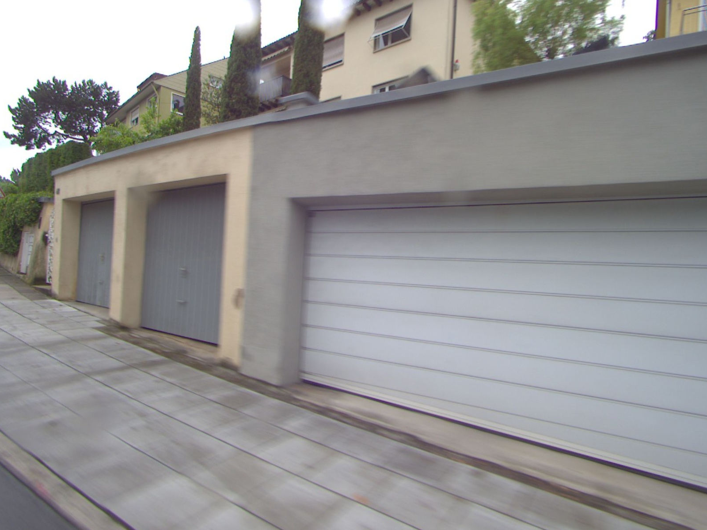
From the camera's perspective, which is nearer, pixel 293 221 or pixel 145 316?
pixel 293 221

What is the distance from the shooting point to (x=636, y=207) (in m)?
3.52

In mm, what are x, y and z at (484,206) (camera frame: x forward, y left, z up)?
(4052, -1214, 518)

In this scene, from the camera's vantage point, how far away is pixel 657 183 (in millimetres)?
3112

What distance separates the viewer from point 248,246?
514 centimetres

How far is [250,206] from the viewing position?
5.17 meters

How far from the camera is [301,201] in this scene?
16.0ft

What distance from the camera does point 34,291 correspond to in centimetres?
963

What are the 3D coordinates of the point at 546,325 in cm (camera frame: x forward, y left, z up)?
(380, -168, -51)

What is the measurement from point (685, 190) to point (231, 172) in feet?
14.9

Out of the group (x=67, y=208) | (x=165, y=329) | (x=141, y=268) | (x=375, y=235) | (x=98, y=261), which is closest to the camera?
(x=375, y=235)

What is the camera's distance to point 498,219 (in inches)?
160

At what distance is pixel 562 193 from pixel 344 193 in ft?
6.57

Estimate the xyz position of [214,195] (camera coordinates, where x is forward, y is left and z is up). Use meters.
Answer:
(6.13, 1.94, 0.93)

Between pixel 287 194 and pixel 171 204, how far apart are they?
2846 mm

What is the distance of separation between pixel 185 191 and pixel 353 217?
3130 millimetres

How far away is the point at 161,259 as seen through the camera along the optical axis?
6.86 m

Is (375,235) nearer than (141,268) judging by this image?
Yes

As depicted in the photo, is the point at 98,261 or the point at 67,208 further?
the point at 67,208

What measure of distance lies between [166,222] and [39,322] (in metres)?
2.57

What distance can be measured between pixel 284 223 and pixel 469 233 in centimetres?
202

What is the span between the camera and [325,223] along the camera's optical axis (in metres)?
5.05

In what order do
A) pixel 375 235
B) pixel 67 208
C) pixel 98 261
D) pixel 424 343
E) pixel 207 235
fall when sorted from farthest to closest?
pixel 67 208, pixel 98 261, pixel 207 235, pixel 375 235, pixel 424 343
